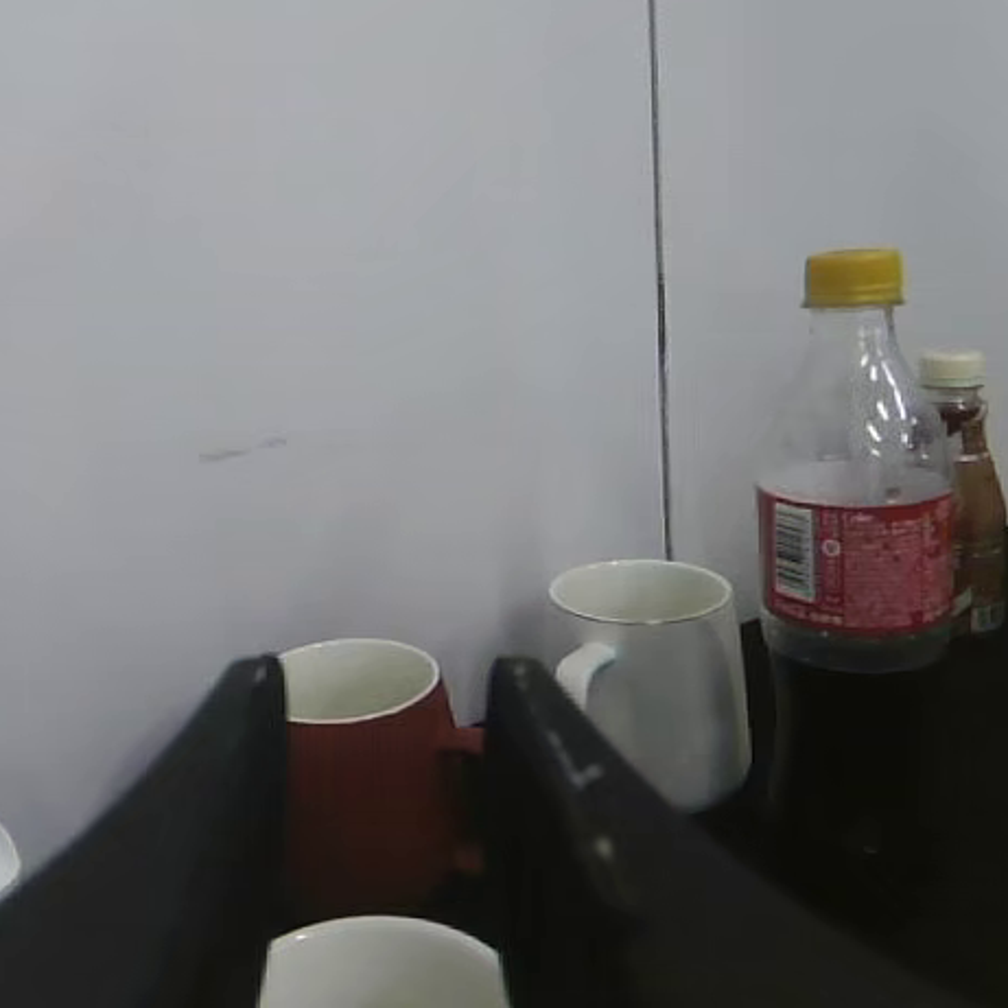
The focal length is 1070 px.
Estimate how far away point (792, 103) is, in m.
0.62
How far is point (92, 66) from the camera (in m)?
0.42
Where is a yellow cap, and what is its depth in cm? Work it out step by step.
Pixel: (840, 276)
Endpoints: (851, 249), (855, 304)
Apparent span = sqrt((855 - 851)**2 + (304 - 249)**2) = 55 px
Real span ~ 1.8 cm
Depth = focal length * real span / apparent span = 1070 * 1.8 / 55 = 35.0 cm
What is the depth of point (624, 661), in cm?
44.7
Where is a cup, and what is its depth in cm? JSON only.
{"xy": [654, 674], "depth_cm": 44.5}
